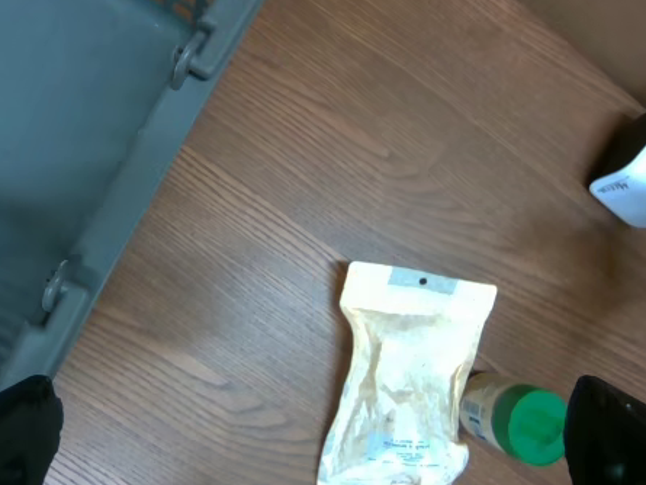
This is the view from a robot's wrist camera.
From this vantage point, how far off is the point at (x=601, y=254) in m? roughly 0.568 metres
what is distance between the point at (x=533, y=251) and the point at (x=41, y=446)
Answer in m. roughly 0.540 metres
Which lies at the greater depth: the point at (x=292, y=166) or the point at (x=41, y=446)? the point at (x=292, y=166)
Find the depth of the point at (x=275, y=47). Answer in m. roughly 0.478 metres
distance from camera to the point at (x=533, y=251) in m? roughly 0.542 metres
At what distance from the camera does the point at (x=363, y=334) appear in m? roughly 0.456 metres
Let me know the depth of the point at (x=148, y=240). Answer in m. roughly 0.429 metres
